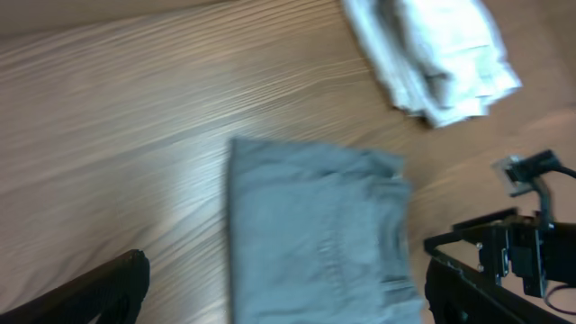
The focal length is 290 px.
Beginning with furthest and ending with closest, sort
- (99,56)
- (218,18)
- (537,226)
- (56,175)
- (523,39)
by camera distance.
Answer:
(523,39) → (218,18) → (99,56) → (56,175) → (537,226)

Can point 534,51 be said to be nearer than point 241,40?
No

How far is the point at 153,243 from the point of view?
13.58 inches

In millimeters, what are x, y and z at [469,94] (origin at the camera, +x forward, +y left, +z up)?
(538, -334, 128)

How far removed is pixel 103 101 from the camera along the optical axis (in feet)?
1.147

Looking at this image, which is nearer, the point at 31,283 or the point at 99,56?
the point at 31,283

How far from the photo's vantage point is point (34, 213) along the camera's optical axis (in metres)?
0.310

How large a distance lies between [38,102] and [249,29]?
280 mm

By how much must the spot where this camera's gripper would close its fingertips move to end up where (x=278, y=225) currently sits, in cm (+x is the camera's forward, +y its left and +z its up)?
(29.0, 1.3, -4.8)

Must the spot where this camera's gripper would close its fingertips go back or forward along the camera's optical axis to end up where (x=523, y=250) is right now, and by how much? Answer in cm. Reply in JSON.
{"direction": "forward", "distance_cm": 17.4}

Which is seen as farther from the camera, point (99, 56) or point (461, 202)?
point (461, 202)

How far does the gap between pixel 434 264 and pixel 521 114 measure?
71.1cm

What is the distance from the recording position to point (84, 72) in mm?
347

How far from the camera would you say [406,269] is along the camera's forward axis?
0.430 metres

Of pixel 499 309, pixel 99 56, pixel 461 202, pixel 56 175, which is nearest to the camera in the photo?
pixel 499 309

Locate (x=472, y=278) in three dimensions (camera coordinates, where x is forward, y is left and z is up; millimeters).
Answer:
(76, -48, -30)

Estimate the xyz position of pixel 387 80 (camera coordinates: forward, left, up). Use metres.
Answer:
(0.486, -0.164, 0.137)

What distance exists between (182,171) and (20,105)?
185 millimetres

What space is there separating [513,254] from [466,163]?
0.308 metres

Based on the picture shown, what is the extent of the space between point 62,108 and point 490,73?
0.680 m

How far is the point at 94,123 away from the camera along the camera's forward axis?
1.124 ft

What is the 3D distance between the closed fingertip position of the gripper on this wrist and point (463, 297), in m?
0.051

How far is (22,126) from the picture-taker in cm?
31.8

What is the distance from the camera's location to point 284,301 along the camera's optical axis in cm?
37.1

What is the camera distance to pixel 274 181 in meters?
0.396

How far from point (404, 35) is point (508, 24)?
0.394m

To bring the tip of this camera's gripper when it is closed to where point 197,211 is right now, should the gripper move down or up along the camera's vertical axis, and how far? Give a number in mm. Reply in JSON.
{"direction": "down", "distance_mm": 27}
